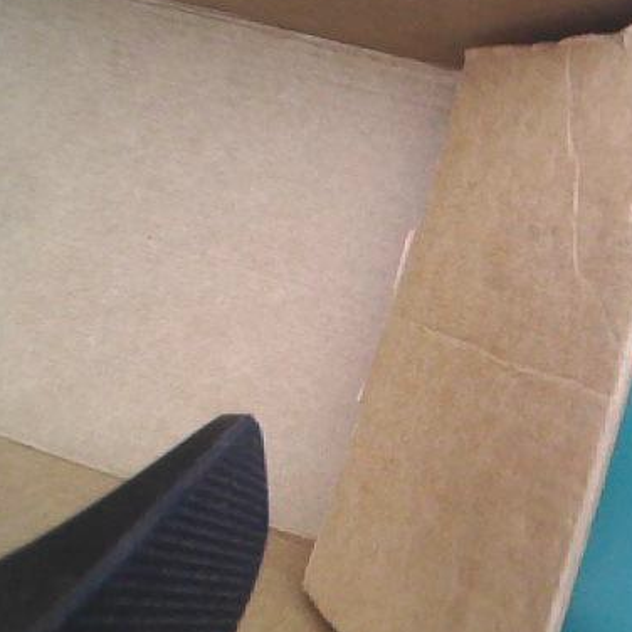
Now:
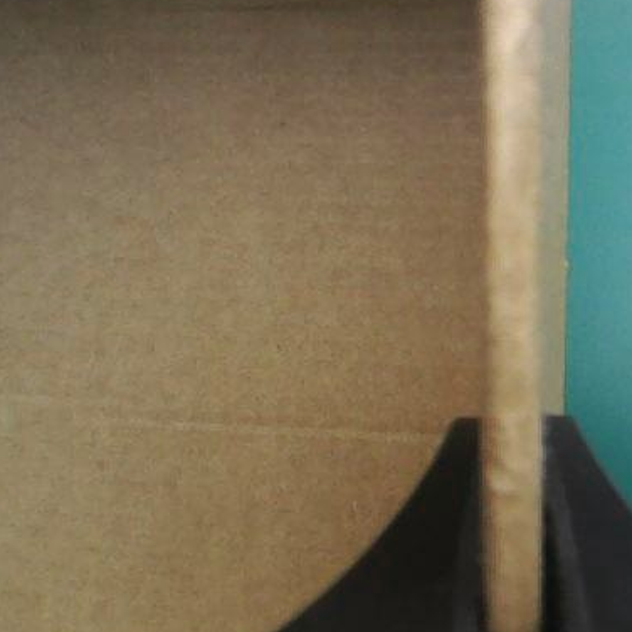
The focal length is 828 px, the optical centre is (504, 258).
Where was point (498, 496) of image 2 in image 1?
moved
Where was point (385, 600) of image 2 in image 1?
on the gripper
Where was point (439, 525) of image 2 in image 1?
on the gripper
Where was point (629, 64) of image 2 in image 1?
out of view
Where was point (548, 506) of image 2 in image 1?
on the gripper
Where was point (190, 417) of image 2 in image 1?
out of view
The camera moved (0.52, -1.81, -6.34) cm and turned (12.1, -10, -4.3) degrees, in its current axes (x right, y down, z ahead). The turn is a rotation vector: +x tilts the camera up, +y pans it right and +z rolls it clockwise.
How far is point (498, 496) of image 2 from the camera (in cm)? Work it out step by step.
In image 1: it moved, so can't triangulate
Depth ≈ 8.3 cm
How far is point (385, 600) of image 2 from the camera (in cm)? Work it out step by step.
In image 1: it moves with the camera, so can't triangulate
Depth ≈ 7.4 cm
